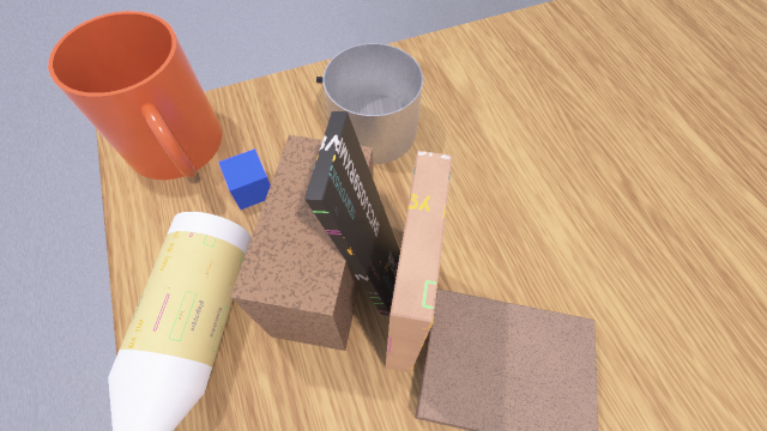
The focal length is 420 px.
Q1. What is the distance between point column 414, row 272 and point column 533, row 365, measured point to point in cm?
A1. 15

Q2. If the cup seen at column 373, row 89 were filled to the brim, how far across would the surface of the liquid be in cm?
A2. 8

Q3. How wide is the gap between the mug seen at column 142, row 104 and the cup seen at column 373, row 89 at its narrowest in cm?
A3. 10

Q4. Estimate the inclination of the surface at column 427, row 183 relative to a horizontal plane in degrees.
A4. 0

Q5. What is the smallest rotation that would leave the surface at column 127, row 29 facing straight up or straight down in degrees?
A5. 90

